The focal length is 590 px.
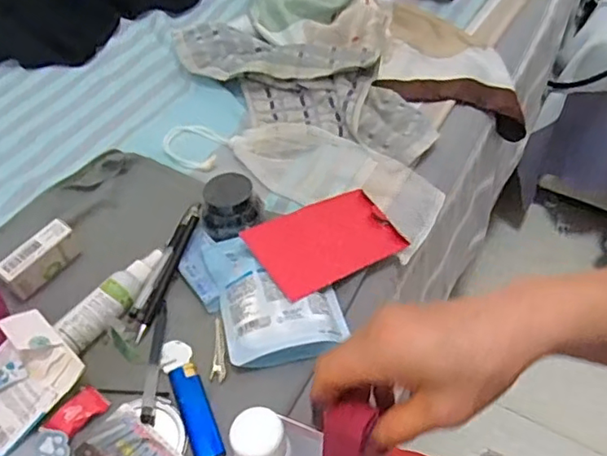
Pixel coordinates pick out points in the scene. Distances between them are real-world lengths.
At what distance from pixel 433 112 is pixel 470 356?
0.50 metres

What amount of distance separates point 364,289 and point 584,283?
278 mm

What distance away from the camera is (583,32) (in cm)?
103.2

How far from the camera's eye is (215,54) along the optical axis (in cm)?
78.8

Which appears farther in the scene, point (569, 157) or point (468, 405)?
point (569, 157)

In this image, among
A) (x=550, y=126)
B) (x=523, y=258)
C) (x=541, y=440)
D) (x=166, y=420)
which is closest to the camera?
(x=166, y=420)

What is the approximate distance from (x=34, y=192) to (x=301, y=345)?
0.35 metres

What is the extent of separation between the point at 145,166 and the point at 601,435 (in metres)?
0.84

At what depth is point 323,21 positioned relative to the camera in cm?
85.0

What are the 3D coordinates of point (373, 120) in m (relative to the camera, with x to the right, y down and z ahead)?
(0.084, -0.129, 0.711)

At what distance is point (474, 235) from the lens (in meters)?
0.90

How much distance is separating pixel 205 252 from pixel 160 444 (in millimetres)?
183

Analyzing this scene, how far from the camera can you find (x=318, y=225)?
0.59 meters

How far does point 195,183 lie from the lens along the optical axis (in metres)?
0.66

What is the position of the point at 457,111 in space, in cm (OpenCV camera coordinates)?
(20.2, -15.2, 77.2)

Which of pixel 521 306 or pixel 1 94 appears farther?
pixel 1 94

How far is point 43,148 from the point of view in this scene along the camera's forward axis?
70.9 cm

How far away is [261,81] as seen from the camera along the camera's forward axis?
2.503 ft

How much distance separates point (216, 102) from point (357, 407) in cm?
50.9

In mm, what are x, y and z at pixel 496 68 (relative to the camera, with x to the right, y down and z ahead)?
(271, -223, 826)

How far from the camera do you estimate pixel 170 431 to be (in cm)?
47.5

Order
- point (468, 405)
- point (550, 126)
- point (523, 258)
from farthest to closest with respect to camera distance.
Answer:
point (523, 258)
point (550, 126)
point (468, 405)

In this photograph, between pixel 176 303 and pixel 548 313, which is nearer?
pixel 548 313
